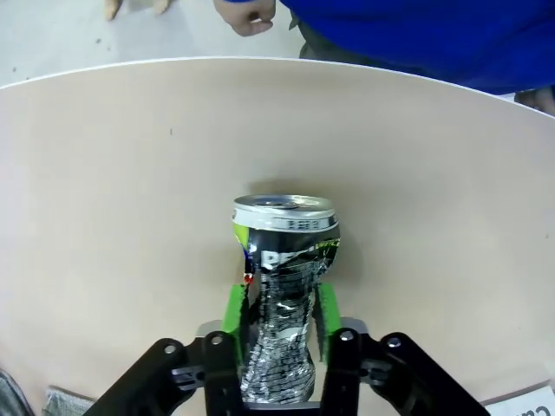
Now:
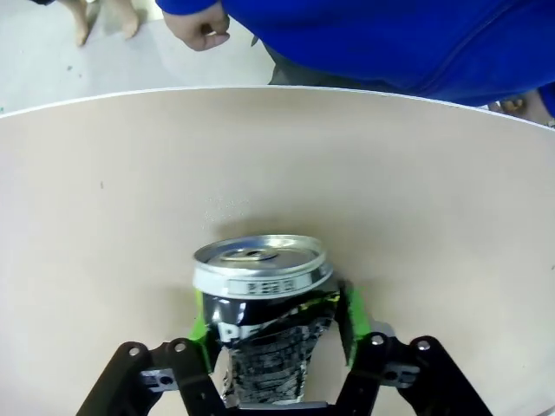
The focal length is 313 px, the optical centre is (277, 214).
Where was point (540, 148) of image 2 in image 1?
[542, 134]
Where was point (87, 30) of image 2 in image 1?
[116, 5]
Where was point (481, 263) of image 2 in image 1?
[486, 226]
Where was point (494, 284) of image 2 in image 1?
[497, 247]
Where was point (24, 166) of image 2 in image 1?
[92, 117]
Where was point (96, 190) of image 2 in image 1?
[164, 139]
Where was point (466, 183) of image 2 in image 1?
[476, 155]
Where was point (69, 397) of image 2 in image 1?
[107, 336]
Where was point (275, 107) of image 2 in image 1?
[323, 80]
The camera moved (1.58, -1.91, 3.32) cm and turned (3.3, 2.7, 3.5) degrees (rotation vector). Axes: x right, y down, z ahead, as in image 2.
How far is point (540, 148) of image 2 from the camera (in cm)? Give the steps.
Match in image 1: (542, 134)
Lens distortion: too large to triangulate
Depth: about 15.2 cm
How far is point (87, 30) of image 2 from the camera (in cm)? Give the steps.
Match in image 1: (116, 5)
Lens distortion: too large to triangulate
Depth: about 91.5 cm
